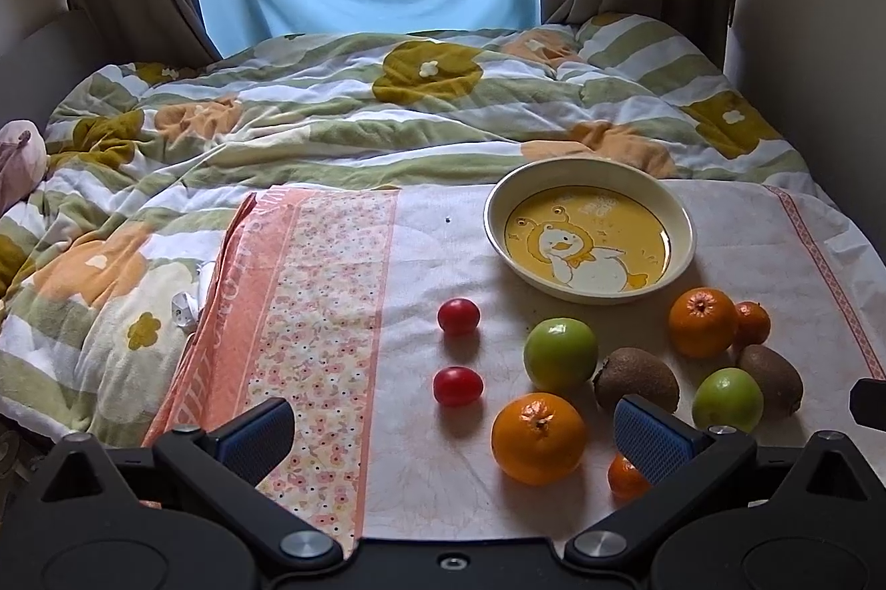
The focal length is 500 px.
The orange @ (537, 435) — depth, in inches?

11.7 inches

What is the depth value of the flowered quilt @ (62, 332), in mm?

656 millimetres

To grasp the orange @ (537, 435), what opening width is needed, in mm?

62 millimetres

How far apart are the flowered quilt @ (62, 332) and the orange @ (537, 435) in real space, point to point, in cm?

80.5 centimetres

